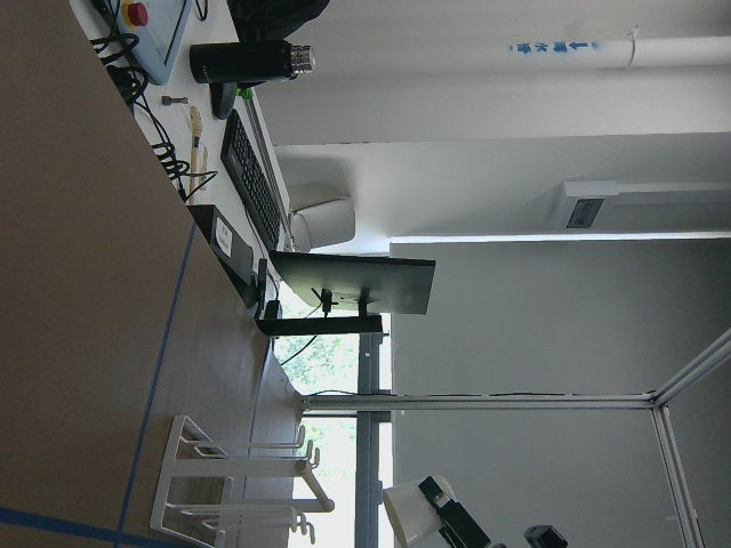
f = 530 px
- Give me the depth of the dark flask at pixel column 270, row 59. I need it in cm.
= 97.6
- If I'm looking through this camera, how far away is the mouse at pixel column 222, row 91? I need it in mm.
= 1086
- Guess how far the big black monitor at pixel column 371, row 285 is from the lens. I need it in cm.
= 112.3
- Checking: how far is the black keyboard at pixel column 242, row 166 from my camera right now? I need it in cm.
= 122.7
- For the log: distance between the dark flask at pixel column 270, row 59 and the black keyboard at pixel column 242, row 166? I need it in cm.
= 30.9
